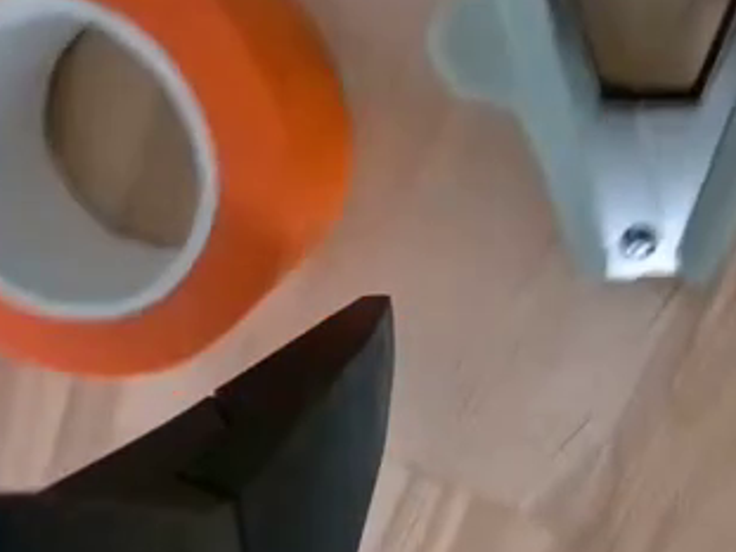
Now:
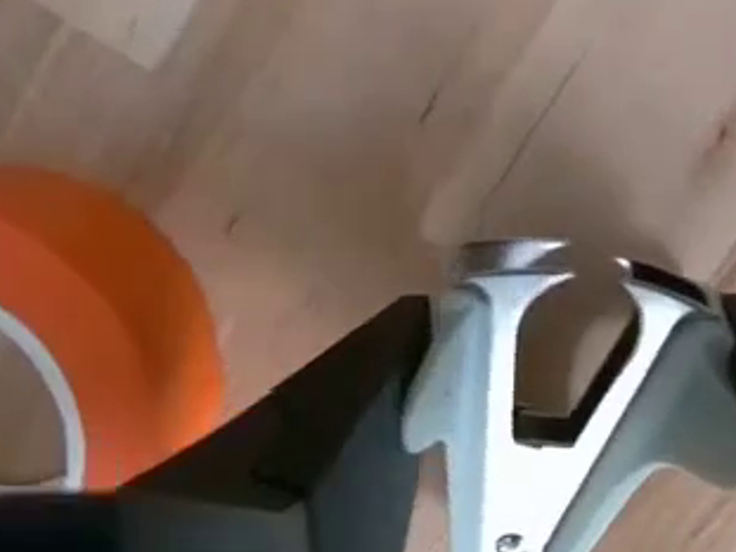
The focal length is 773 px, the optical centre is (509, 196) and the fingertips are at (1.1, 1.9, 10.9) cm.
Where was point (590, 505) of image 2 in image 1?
[727, 174]
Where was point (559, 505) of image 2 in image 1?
[696, 186]
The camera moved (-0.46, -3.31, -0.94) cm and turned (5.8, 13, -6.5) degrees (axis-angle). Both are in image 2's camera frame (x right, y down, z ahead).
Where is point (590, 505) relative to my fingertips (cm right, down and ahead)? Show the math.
In image 1: (727, 174)
Lens distortion: small
Without the rotation = (727, 174) rotated by (-5.8, -13, 6.5) degrees = (543, 266)
Parallax in y = 266 − 505 = -239 px
Pixels from centre = 266 − 196 = 70 px
Depth = (focal length × move down − pixels from centre × move ahead) ÷ parallax = (773 × (-3.31) − 70 × (-0.94)) ÷ (-239) = (-2558.63 − (-65.8)) ÷ (-239) = -2492.83 ÷ (-239) = 10.4 cm
Right of the camera = (x − centre x) × depth ÷ focal length = (590 − 509) × 10.4 ÷ 773 = 1.1 cm
Down from the camera = (y − centre y) × depth ÷ focal length = (505 − 196) × 10.4 ÷ 773 = 4.2 cm
Offset = (right, down, depth) − fingertips = (1.1, 4.2, 10.4) − (1.1, 1.9, 10.9) = (0.0, 2.3, -0.5) cm
If I closed now, would that point be between the fingertips? no
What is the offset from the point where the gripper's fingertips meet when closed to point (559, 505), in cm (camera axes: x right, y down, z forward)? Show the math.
In image 1: (696, 186)
Lens distortion: small
Without the rotation = (696, 186) rotated by (-5.8, -13, 6.5) degrees = (513, 275)
Parallax in y = 275 − 505 = -230 px
Pixels from centre = 275 − 196 = 79 px
Depth = (focal length × move down − pixels from centre × move ahead) ÷ parallax = (773 × (-3.31) − 79 × (-0.94)) ÷ (-230) = (-2558.63 − (-74.26)) ÷ (-230) = -2484.37 ÷ (-230) = 10.8 cm
Right of the camera = (x − centre x) × depth ÷ focal length = (559 − 509) × 10.8 ÷ 773 = 0.7 cm
Down from the camera = (y − centre y) × depth ÷ focal length = (505 − 196) × 10.8 ÷ 773 = 4.3 cm
Offset = (right, down, depth) − fingertips = (0.7, 4.3, 10.8) − (1.1, 1.9, 10.9) = (-0.4, 2.4, -0.1) cm
If I closed now, would that point be between the fingertips? no
